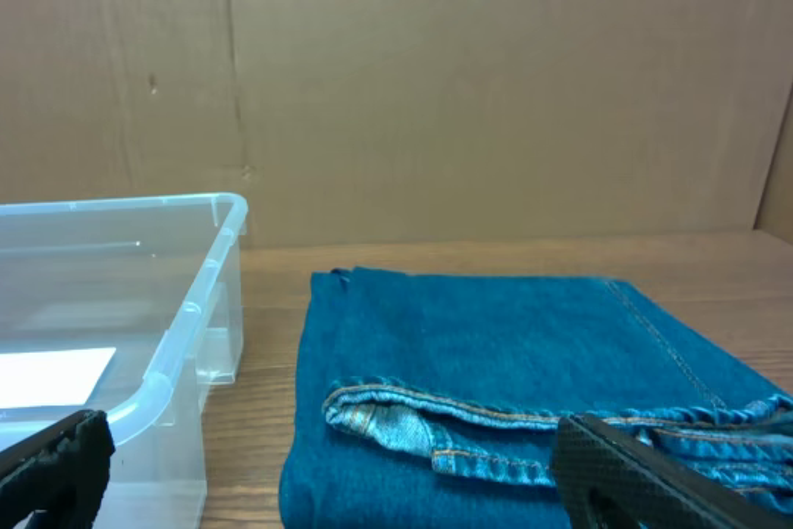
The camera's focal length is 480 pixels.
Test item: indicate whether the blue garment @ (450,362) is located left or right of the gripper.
Right for the blue garment @ (450,362).

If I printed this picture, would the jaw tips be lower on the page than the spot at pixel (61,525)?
No.

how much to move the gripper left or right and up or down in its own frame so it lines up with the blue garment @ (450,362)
Move the gripper 82mm right and 129mm down.

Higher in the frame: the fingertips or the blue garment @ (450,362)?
In the frame, the blue garment @ (450,362) appears higher than the fingertips.

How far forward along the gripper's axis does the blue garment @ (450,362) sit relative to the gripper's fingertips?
Around 202mm forward.

